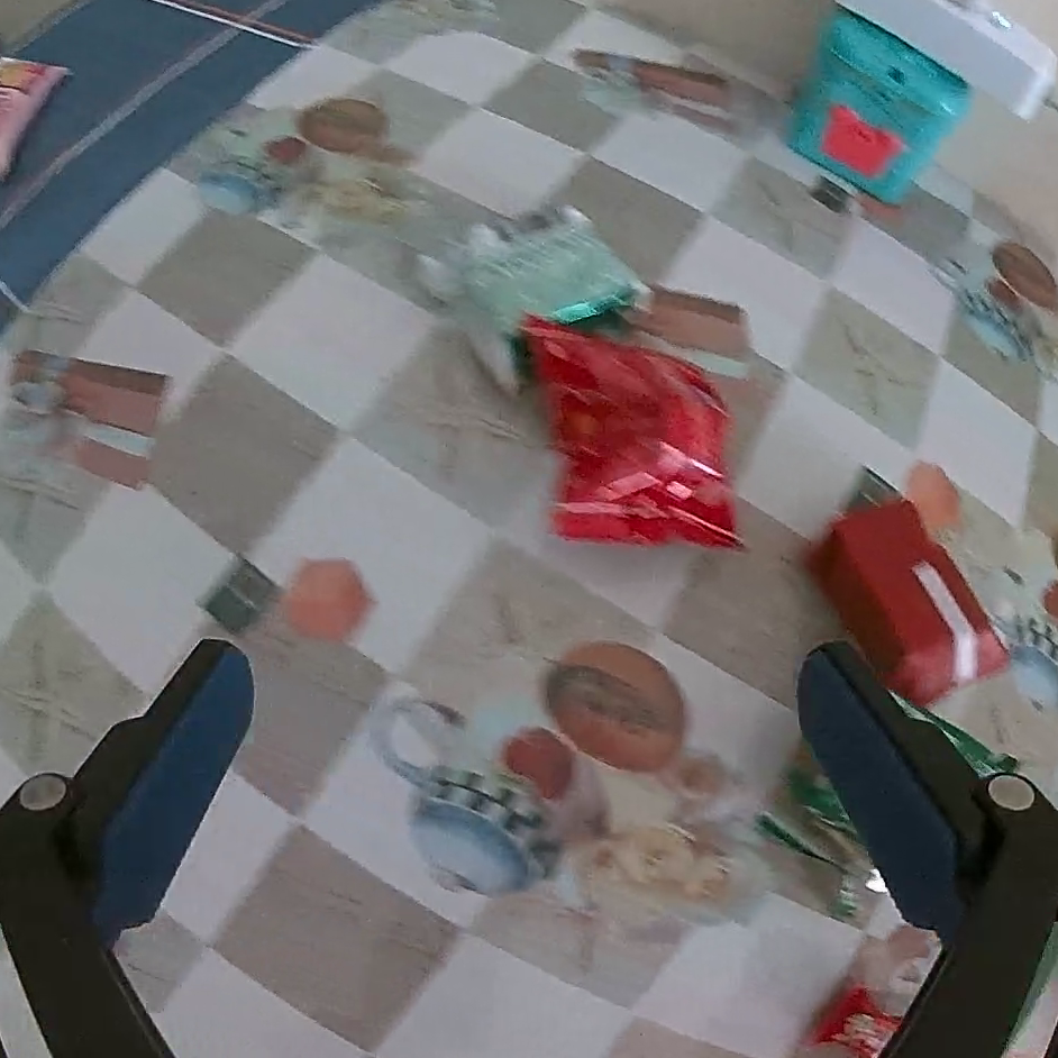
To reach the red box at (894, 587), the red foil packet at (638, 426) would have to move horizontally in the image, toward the right.
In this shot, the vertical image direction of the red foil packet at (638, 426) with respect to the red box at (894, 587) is up.
